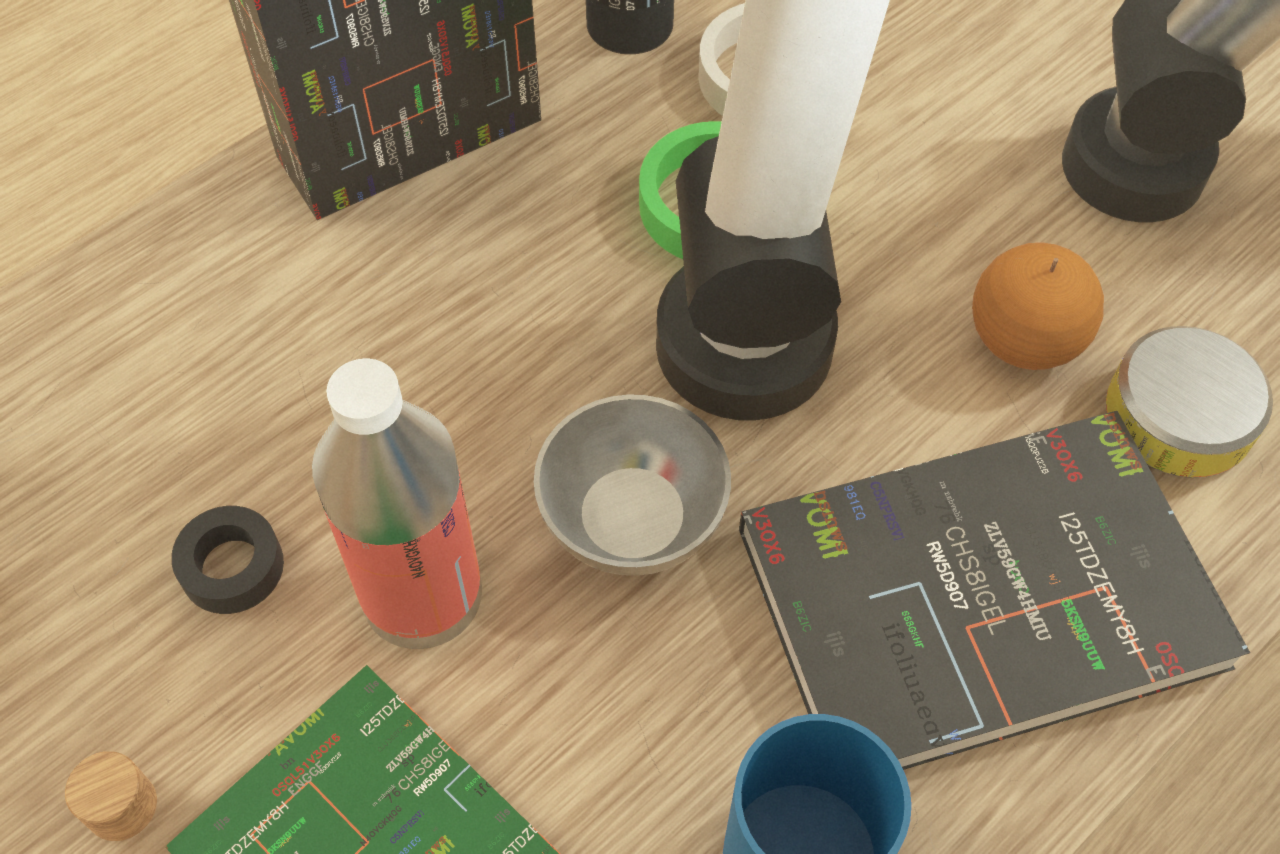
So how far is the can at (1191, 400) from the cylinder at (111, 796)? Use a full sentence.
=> The distance of the can at (1191, 400) from the cylinder at (111, 796) is about 60.0 cm.
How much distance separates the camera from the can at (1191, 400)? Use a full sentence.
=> The range from the camera to the can at (1191, 400) is 82.3 cm.
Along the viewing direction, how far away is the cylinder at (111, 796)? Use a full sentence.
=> Along the camera's viewing axis, the cylinder at (111, 796) is 70.9 cm out.
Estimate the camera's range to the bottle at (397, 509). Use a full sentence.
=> The image puts the bottle at (397, 509) at a depth of 65.8 cm.
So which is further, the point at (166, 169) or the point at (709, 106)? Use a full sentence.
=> For the point at (166, 169) versus the point at (709, 106), the deeper object is the point at (166, 169).
